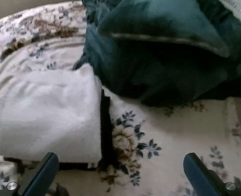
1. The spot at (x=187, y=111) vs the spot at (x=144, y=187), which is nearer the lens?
Closer: the spot at (x=144, y=187)
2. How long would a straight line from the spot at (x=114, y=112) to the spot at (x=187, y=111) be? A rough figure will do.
Just about 29 cm.
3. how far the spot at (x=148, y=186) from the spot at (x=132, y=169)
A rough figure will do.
I'd say 7 cm.
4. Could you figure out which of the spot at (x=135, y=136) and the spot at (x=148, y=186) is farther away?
That's the spot at (x=135, y=136).
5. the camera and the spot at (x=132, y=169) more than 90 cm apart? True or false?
false
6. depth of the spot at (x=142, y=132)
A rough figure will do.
Approximately 49 cm.
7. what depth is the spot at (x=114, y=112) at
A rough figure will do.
Around 53 cm.
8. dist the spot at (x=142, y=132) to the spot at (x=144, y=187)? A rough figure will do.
I get 18 cm.
